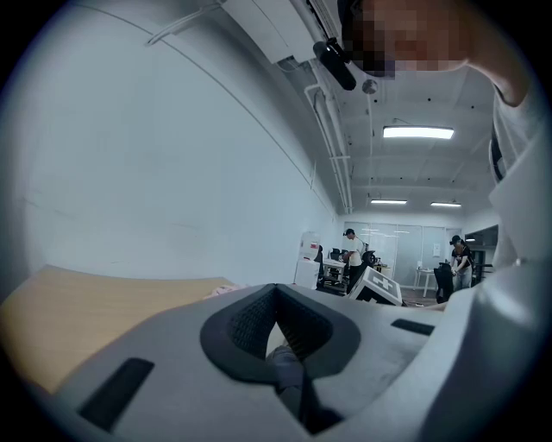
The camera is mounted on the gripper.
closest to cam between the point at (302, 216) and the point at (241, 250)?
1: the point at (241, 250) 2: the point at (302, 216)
1
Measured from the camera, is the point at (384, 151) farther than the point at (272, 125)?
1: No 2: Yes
2
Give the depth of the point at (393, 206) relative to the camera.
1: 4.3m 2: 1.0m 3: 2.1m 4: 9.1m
1
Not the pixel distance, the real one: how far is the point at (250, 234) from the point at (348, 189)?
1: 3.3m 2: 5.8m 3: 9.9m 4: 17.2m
1
